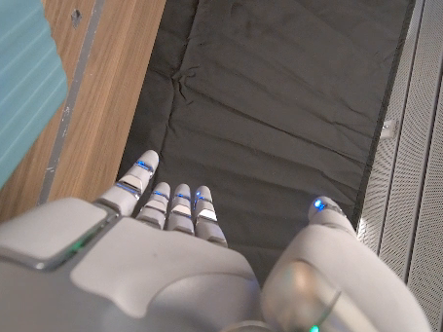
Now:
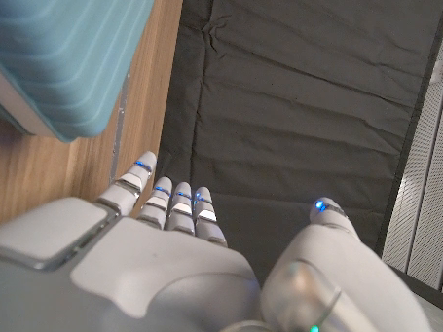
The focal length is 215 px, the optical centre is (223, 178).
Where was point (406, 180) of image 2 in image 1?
[364, 227]
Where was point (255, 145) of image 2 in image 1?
[218, 188]
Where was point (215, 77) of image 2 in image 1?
[181, 121]
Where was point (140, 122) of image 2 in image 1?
[82, 171]
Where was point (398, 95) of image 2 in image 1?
[352, 152]
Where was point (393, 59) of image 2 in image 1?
[347, 120]
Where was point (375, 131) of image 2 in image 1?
[332, 183]
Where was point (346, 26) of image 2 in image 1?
[306, 88]
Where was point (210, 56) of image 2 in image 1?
[178, 102]
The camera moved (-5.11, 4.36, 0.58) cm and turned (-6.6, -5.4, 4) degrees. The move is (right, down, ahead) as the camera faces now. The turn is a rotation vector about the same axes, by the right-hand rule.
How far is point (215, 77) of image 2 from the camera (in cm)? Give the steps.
Same point in image 1: (181, 121)
Lens distortion: small, but non-square pixels can throw off triangulation
Estimated depth: about 58.9 cm
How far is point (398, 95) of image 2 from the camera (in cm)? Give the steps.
Same point in image 1: (352, 152)
Lens distortion: small, but non-square pixels can throw off triangulation
Estimated depth: about 73.0 cm
